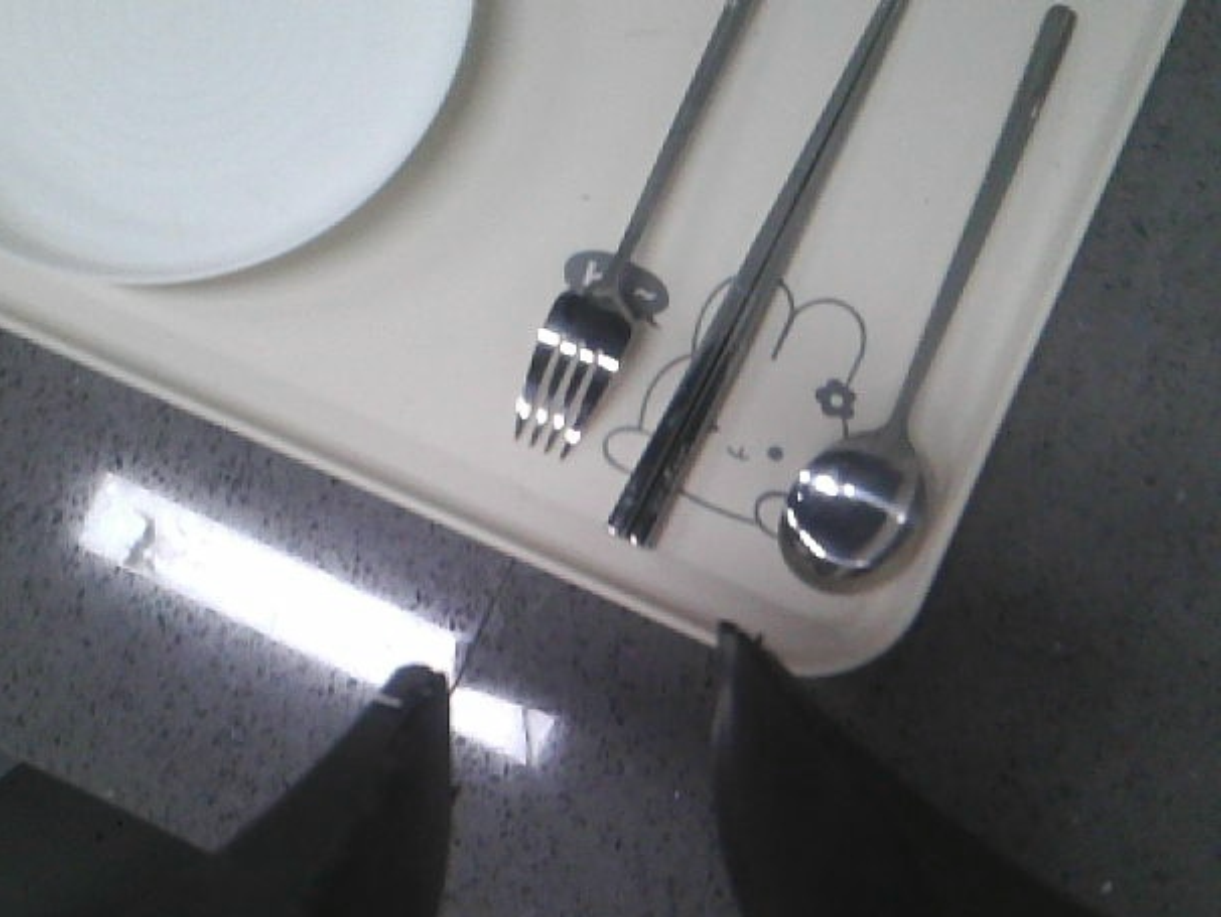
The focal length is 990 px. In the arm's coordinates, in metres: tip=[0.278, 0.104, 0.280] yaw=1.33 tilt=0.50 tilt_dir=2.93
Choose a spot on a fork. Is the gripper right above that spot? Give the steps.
Fork: pixel (587, 331)
Where the gripper would land: (603, 658)
Gap right in the picture ≈ -0.002 m
Gap up in the picture ≈ 0.092 m
Picture right, in the arm's axes = (cos(yaw), sin(yaw)) = (cos(1.33), sin(1.33)) = (0.238, 0.971)
Picture up, in the arm's axes = (-sin(yaw), cos(yaw)) = (-0.971, 0.238)
Move = gap right * picture right + gap up * picture up = -0.002 * (0.238, 0.971) + 0.092 * (-0.971, 0.238) = (-0.090, 0.020) m
Goal = tip + move = (0.278, 0.104) + (-0.090, 0.020) = (0.188, 0.124) m
Distance to move = sqrt((-0.090)^2 + 0.020^2) = 0.092 m
Lined up (within 0.02 m)? 0.092 >= 0.02, so no
